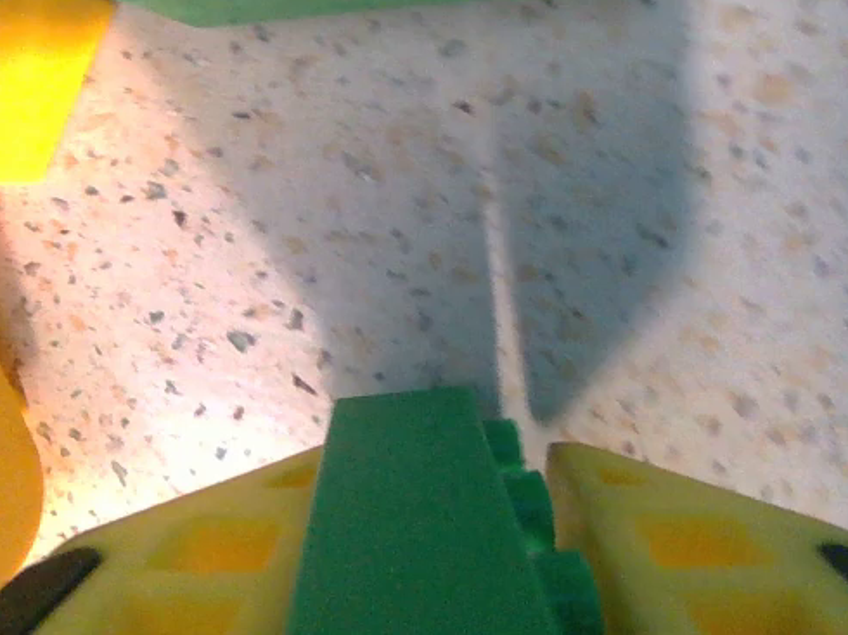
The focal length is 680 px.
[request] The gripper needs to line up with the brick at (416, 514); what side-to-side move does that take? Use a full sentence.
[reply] Lining my fingers up with the brick at (416, 514) takes a sideways move of 0.004 m left.
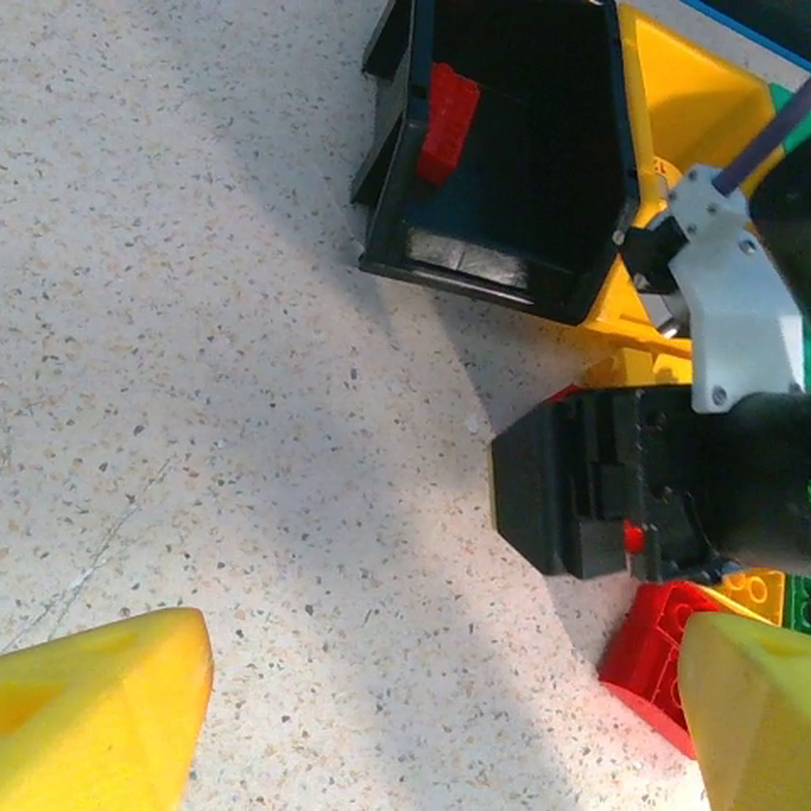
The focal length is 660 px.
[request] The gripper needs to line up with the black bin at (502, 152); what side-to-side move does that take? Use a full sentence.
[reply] Lining my fingers up with the black bin at (502, 152) takes a sideways move of 0.033 m right.
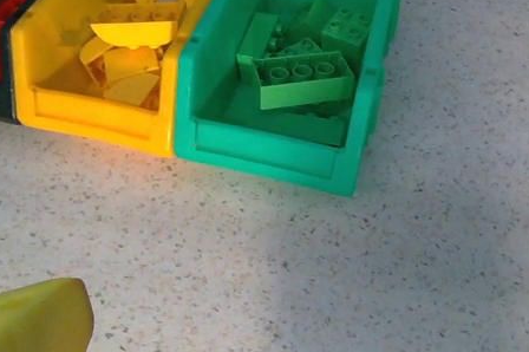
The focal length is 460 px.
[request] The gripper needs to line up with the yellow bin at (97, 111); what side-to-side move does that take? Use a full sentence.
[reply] Lining my fingers up with the yellow bin at (97, 111) takes a sideways move of 0.145 m left.
